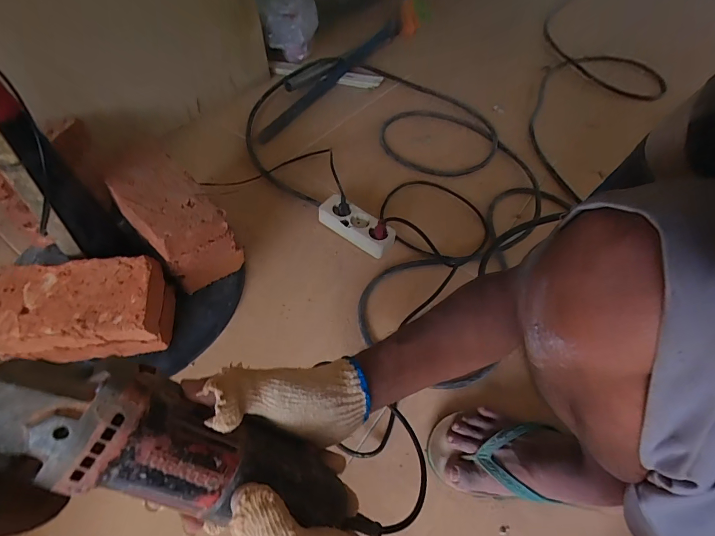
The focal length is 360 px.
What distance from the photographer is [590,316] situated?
0.176m

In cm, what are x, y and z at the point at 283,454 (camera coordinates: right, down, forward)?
(-5.3, 13.3, 25.9)

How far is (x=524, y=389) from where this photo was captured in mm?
576

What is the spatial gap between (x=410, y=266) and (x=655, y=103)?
129.0 cm

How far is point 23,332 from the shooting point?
0.430m

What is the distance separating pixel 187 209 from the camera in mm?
495

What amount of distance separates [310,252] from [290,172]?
21.4 cm

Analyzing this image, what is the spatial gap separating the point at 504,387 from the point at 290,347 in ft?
1.157

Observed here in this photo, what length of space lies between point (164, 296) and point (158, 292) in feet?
0.077

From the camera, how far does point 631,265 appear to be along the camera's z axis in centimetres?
16.5

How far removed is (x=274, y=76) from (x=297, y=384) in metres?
1.016

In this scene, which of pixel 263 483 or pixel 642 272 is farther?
pixel 263 483

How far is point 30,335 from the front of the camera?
431 millimetres

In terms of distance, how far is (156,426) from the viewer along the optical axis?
0.681 ft

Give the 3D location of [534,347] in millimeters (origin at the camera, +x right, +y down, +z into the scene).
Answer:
(105, 47, 215)

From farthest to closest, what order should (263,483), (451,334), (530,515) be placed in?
(530,515) > (451,334) > (263,483)

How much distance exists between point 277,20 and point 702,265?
967mm

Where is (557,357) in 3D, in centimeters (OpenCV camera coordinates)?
(11.0, 5.0, 20.0)

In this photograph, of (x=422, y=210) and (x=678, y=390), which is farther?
(x=422, y=210)

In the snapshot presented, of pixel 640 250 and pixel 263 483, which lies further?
pixel 263 483

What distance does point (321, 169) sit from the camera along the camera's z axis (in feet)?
2.682

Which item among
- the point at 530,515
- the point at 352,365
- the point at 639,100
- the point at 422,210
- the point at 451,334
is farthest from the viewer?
the point at 639,100

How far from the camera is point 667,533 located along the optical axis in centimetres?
26.3
